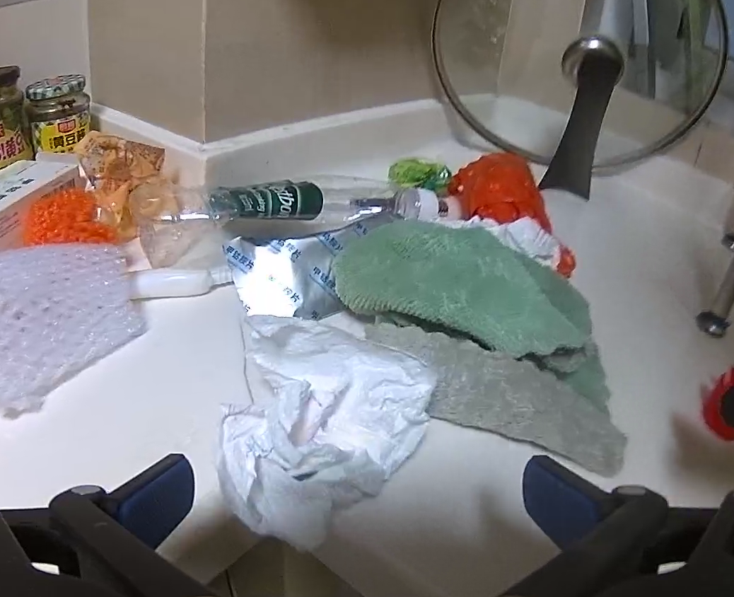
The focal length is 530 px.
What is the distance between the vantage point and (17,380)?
0.21 meters

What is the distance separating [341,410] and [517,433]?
0.09 m

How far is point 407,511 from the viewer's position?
0.654 ft

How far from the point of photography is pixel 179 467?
0.408ft

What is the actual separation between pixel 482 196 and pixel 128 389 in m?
0.26

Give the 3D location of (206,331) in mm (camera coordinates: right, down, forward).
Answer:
(-89, 17, 281)

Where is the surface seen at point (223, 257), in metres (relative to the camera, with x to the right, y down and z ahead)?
(-0.088, -0.026, 0.313)

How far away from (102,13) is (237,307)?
1.119 feet

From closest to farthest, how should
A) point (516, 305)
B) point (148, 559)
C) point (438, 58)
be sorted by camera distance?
point (148, 559)
point (516, 305)
point (438, 58)

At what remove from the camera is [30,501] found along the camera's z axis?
0.18 metres

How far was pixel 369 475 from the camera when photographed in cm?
19.8

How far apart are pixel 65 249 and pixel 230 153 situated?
0.507 ft

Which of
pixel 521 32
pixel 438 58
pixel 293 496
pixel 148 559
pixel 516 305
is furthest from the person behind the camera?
pixel 521 32

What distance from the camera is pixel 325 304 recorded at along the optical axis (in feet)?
0.99

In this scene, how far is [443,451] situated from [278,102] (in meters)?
0.30

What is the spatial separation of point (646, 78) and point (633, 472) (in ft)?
1.79

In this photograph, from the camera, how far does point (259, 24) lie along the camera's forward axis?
1.139ft

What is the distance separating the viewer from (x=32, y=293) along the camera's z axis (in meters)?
0.23

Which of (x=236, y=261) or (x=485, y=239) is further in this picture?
(x=236, y=261)

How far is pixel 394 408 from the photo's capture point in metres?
0.20

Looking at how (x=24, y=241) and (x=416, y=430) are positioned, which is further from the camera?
(x=24, y=241)

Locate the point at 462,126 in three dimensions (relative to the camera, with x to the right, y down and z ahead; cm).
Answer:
(11.4, -20.5, 59.5)

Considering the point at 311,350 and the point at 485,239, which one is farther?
the point at 485,239
